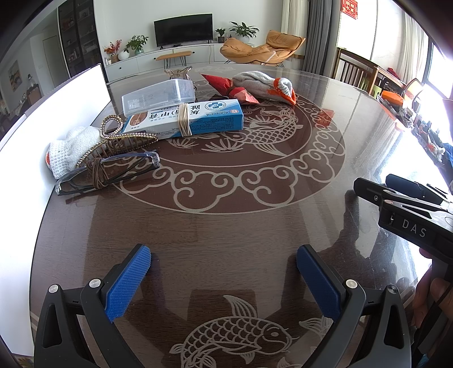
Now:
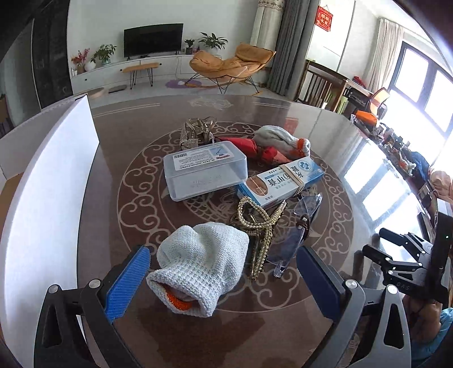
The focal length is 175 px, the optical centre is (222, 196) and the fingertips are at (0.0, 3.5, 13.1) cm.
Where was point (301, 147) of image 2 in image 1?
[277, 84]
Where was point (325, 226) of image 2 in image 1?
[296, 149]
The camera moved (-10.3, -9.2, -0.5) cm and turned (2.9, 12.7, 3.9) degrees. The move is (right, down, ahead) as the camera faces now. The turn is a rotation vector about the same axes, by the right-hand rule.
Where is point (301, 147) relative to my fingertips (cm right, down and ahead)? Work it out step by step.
Same point in image 1: (277, 84)
Lens distortion: large, but it has little effect on this depth
Corrected for the turn = (277, 84) rotated by (-2.9, -12.7, -3.9) degrees = (229, 98)
Shift in x = 229 − 301 = -72 px
Pixels from centre = 229 − 222 = 7 px
Depth = (focal length × move right − pixels from centre × move ahead) / shift = (175 × (-10.3) − 7 × (-0.5)) / (-72) = (-1802.5 − (-3.5)) / (-72) = -1799 / (-72) = 25.0 cm
Right of the camera ≈ 12.6 cm
Down from the camera ≈ -7.8 cm
From the fingertips = (right, down, depth) − fingertips = (12.6, -7.8, 25.0) − (0.0, 3.5, 13.1) = (12.6, -11.3, 11.9) cm
If I closed now, would that point be between the fingertips? no
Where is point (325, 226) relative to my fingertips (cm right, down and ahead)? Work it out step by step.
Same point in image 1: (296, 149)
Lens distortion: too large to triangulate
Depth ≈ 21.3 cm
Right of the camera ≈ 14.5 cm
Down from the camera ≈ 4.1 cm
From the fingertips = (right, down, depth) − fingertips = (14.5, 4.1, 21.3) − (0.0, 3.5, 13.1) = (14.5, 0.6, 8.2) cm
If I closed now, would that point be between the fingertips? no
